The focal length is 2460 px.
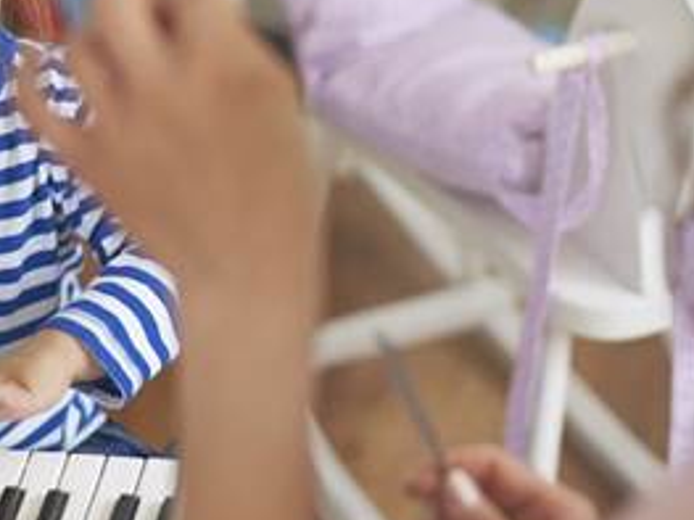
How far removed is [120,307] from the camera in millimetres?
1447

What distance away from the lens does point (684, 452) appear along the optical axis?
176 cm

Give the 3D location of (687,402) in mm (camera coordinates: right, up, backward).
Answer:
(244, -102, -1785)

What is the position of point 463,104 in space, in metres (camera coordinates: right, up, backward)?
(0.09, 0.13, -2.02)

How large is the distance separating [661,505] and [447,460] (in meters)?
0.33

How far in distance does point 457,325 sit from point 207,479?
1.72 metres

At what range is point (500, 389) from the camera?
98.0 inches

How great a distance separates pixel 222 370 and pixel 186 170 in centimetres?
7

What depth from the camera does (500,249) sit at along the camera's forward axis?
78.5 inches

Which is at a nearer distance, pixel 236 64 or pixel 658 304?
pixel 236 64

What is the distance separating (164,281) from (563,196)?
0.47m

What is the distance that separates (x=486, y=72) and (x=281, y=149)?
4.21ft

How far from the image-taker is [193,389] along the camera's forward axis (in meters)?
0.82

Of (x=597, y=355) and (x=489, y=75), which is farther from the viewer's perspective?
(x=597, y=355)

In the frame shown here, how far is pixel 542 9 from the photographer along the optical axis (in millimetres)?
2838

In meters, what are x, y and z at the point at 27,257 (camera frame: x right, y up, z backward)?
(-0.20, 0.00, -1.54)

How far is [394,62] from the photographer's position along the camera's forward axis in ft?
7.01

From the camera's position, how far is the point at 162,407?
1.58m

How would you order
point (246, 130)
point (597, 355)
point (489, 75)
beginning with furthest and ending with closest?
point (597, 355) > point (489, 75) > point (246, 130)

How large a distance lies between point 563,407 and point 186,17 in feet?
4.84

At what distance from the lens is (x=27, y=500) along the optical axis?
1.26 meters

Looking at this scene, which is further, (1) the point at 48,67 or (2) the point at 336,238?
(2) the point at 336,238

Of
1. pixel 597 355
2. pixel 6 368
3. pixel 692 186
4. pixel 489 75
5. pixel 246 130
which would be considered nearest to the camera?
pixel 246 130
